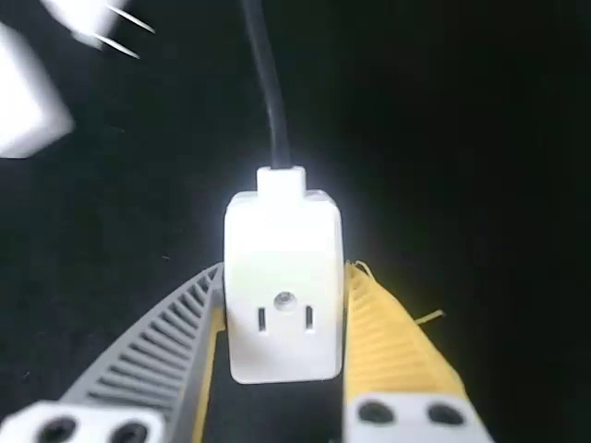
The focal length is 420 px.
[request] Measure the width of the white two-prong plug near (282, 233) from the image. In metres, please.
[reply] 0.033 m.
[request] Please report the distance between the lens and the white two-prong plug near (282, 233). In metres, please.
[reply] 0.114 m.
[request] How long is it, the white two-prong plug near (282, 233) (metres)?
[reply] 0.059 m.
